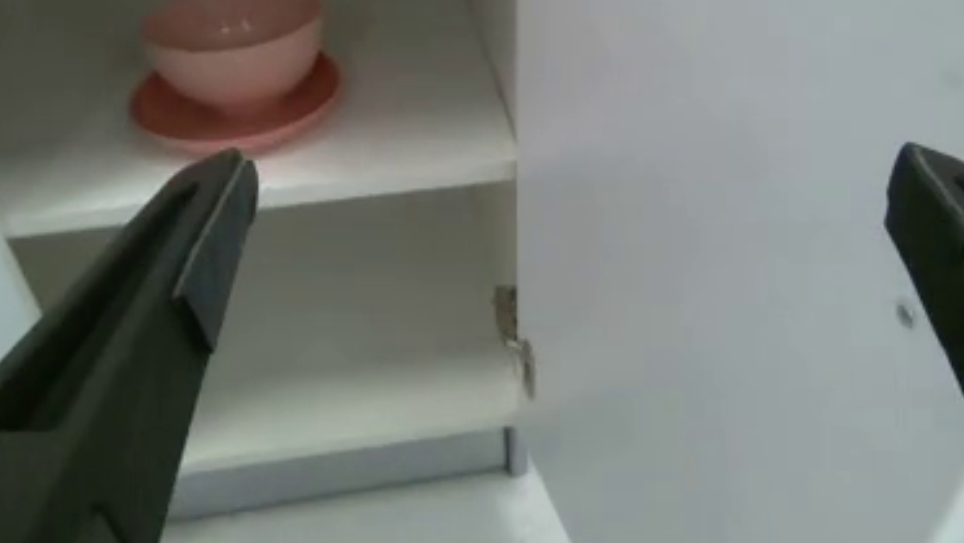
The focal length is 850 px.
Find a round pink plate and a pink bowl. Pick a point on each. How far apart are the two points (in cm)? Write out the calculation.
Round pink plate: at (205, 130), depth ≈ 61.9 cm
Pink bowl: at (257, 65), depth ≈ 61.2 cm
Difference in the image plane ≈ 6.2 cm
Depth difference = 61.9 − 61.2 = 0.7 cm
Straight-line distance = √(difference in the image plane² + depth difference²) = √(6.2² + 0.7²) = 6.2 cm
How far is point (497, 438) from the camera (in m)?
0.84
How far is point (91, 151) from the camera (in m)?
0.63
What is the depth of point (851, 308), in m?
0.29
